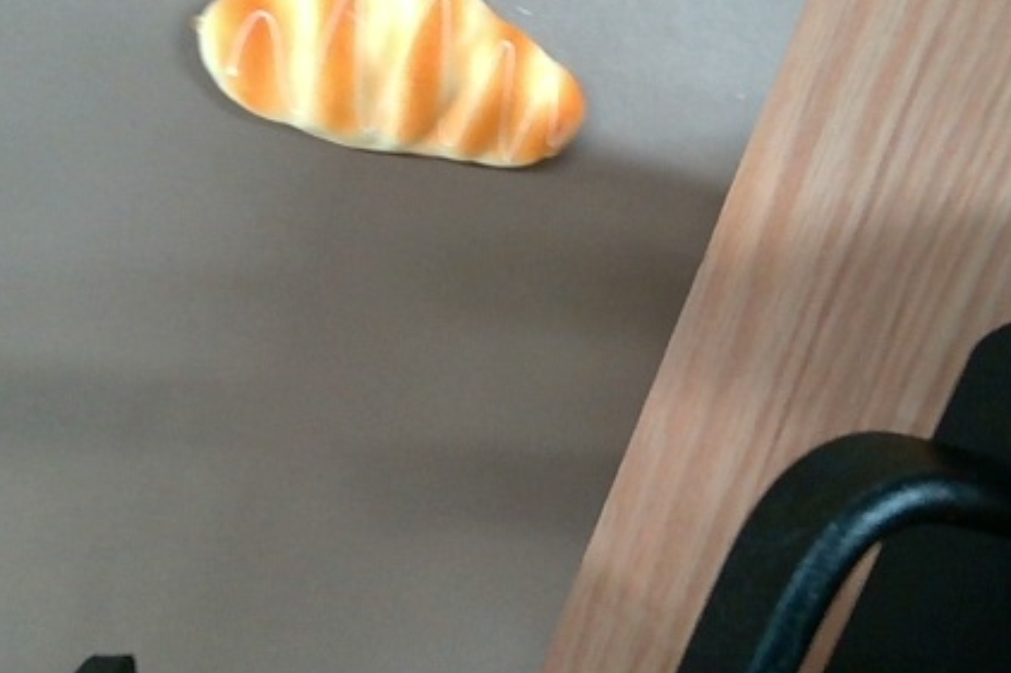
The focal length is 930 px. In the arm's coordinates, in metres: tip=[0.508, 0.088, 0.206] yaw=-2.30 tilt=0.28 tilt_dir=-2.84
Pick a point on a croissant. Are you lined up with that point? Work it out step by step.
Croissant: pixel (391, 65)
Going straight down, the gripper lands at: (308, 307)
Error right in the picture ≈ 0.030 m
Error up in the picture ≈ 0.088 m
Picture right, in the arm's axes = (cos(yaw), sin(yaw)) = (cos(-2.30), sin(-2.30)) = (-0.666, -0.746)
Picture up, in the arm's axes = (-sin(yaw), cos(yaw)) = (0.746, -0.666)
Move = error right * picture right + error up * picture up = 0.030 * (-0.666, -0.746) + 0.088 * (0.746, -0.666) = (0.046, -0.081) m
Goal = tip + move = (0.508, 0.088) + (0.046, -0.081) = (0.554, 0.007) m
Distance to move = sqrt(0.046^2 + (-0.081)^2) = 0.093 m
Lined up (within 0.02 m)? 0.093 >= 0.02, so no
